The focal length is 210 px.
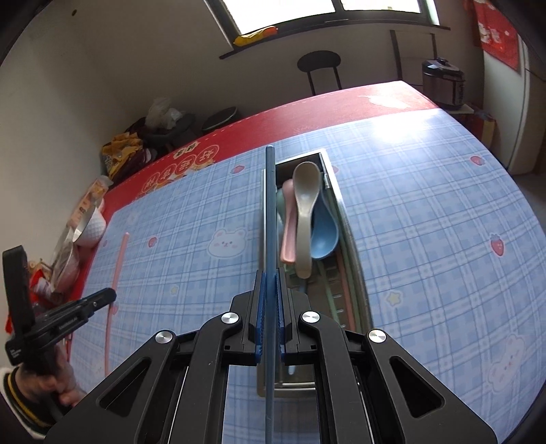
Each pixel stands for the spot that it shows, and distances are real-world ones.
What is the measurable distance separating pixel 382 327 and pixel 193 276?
248 mm

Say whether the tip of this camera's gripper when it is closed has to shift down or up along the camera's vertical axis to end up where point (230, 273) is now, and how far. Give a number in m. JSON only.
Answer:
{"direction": "down", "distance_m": 0.023}

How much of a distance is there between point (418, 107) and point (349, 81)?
0.92 metres

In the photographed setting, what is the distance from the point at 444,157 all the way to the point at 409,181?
9.6 centimetres

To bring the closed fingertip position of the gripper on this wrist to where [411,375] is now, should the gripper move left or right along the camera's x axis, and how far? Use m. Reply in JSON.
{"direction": "right", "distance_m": 0.046}

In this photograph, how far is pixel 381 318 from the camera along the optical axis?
166 millimetres

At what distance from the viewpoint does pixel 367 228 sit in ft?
0.74

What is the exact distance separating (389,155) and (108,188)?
110.2cm

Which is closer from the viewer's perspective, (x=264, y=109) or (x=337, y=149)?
(x=337, y=149)

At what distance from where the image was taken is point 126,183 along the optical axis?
684 mm

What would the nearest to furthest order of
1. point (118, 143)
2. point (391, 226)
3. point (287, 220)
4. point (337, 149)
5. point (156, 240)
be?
point (391, 226), point (287, 220), point (337, 149), point (156, 240), point (118, 143)

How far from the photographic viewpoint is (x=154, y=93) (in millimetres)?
1009

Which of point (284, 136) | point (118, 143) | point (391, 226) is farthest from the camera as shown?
point (118, 143)

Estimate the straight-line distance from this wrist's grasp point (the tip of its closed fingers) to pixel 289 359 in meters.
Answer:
0.06

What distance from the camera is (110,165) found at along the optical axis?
85.3cm

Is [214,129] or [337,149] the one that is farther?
[214,129]

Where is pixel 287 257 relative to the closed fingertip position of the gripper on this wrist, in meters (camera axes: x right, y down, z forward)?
(0.018, -0.005, 0.088)

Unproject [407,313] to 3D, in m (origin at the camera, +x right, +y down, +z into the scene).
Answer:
(0.132, 0.082, 0.156)

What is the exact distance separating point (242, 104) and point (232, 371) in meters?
1.31

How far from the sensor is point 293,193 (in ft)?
0.87

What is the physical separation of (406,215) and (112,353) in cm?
50.5

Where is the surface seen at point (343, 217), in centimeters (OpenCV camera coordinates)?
(7.4, -1.0, 20.1)

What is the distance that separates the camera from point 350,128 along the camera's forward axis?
0.35 m

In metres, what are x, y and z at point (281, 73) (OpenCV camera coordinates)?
(0.071, -0.880, 0.975)

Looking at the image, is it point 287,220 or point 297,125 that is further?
point 297,125

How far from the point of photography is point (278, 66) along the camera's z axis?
37.24 inches

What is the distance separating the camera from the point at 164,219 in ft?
1.31
